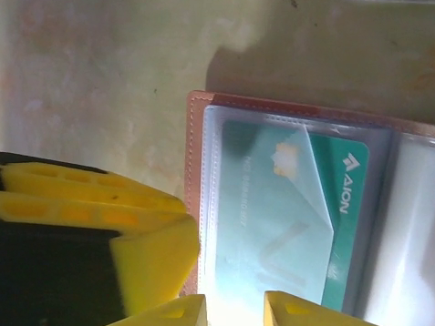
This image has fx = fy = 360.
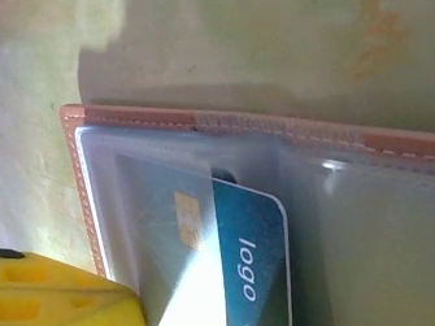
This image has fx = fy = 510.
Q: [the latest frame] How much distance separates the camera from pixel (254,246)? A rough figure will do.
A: 3 in
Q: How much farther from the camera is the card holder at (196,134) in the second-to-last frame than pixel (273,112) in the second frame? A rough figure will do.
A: 3 in
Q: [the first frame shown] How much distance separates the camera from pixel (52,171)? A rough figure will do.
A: 5 in
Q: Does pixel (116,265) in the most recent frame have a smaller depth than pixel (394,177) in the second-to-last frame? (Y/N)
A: N
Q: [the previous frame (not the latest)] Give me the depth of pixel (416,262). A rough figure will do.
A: 4 in
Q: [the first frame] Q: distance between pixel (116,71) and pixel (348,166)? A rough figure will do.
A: 5 in
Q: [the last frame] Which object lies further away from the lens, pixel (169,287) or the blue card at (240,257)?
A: Pixel (169,287)
